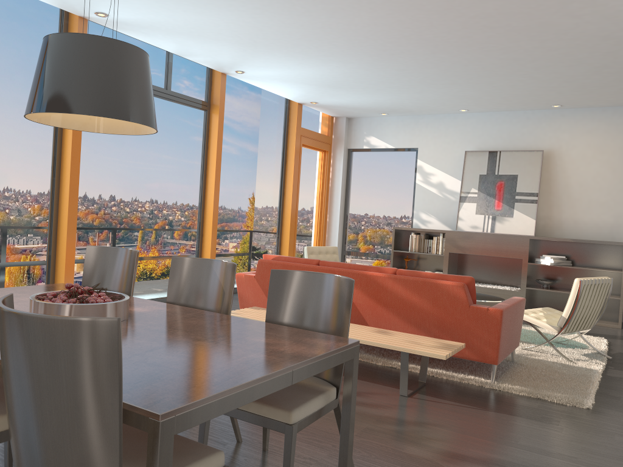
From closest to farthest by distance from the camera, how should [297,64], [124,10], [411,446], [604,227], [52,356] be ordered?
1. [52,356]
2. [411,446]
3. [124,10]
4. [297,64]
5. [604,227]

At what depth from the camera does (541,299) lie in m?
8.27

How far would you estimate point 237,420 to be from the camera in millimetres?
3229

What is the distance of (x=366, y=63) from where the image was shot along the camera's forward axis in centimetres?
656

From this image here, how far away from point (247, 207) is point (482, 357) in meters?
4.99

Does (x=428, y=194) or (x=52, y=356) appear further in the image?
(x=428, y=194)

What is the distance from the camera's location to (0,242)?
5.20m

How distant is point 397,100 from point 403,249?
2.55m

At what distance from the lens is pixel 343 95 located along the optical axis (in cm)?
831

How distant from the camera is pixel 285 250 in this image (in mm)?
9184

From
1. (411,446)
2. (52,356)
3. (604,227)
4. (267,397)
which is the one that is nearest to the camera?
(52,356)

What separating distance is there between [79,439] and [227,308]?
158 centimetres

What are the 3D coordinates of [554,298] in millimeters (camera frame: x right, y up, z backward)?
(3687, -1054, -8185)

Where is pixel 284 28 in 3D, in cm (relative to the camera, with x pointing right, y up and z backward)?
(-28, 205, -550)

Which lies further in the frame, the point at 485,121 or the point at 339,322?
the point at 485,121

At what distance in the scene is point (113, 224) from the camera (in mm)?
6296

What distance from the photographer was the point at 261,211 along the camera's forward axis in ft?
28.7

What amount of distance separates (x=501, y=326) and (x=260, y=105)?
5.65 meters

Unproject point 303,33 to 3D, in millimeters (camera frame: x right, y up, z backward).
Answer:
(-79, 2036, -5611)

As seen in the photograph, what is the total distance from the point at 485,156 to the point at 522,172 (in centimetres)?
66

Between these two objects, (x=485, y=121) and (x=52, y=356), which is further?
(x=485, y=121)

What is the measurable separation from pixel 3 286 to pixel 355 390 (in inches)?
169

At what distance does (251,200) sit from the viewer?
27.9ft
